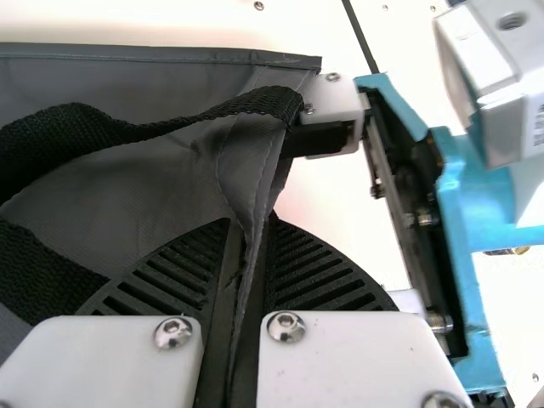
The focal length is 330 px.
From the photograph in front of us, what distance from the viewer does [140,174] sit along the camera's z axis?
0.276 metres

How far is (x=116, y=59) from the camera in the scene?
30.1 cm

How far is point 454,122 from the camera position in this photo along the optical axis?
0.571 m

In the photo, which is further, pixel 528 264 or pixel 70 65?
pixel 528 264

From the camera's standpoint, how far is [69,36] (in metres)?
0.325

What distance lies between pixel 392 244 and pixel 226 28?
1.162ft

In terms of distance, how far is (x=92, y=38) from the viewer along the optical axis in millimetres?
335

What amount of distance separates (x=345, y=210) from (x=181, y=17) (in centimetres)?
30.6

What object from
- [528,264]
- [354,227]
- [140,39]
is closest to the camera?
[140,39]

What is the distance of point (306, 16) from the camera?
470 mm

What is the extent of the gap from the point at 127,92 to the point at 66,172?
3.62 inches

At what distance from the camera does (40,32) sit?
31.5cm

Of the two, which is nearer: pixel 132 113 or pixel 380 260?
pixel 132 113

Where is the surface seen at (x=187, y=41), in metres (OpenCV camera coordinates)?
(-0.098, -0.182, 0.380)

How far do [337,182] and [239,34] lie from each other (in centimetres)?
22.4

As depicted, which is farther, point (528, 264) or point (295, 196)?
point (528, 264)

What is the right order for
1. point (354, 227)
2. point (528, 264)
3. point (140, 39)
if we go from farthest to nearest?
point (528, 264) > point (354, 227) > point (140, 39)

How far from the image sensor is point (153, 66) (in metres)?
0.308

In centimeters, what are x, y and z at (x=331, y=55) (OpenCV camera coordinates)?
(8.5, -20.6, 47.5)

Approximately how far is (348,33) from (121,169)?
0.402 meters

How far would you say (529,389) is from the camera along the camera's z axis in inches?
20.49

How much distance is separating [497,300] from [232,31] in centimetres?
57.0

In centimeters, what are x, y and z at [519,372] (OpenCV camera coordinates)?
(39.0, 27.4, 51.8)
